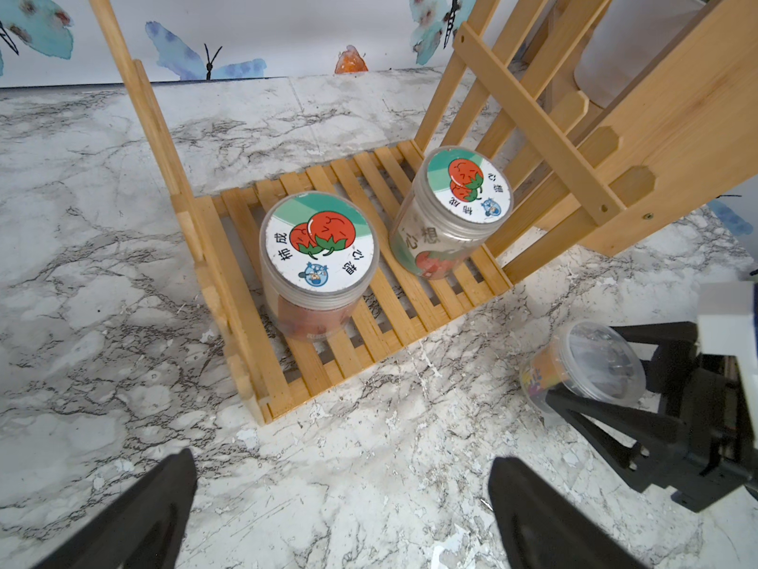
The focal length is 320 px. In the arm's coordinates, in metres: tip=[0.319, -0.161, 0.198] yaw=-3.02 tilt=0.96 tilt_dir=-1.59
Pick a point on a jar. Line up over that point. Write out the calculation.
Jar: at (319, 240)
Going straight down, the gripper lands at: (296, 468)
Error right in the picture: about 0.000 m
Error up in the picture: about 0.130 m
Picture right, in the arm's axes = (cos(yaw), sin(yaw)) = (cos(-3.02), sin(-3.02)) = (-0.993, -0.121)
Picture up, in the arm's axes = (-sin(yaw), cos(yaw)) = (0.121, -0.993)
Move = error right * picture right + error up * picture up = 0.000 * (-0.993, -0.121) + 0.130 * (0.121, -0.993) = (0.016, -0.129) m
Goal = tip + move = (0.319, -0.161) + (0.016, -0.129) = (0.335, -0.290) m
Distance to move = sqrt(0.016^2 + (-0.129)^2) = 0.130 m
Lined up to begin with (within 0.02 m)? 0.130 >= 0.02, so no
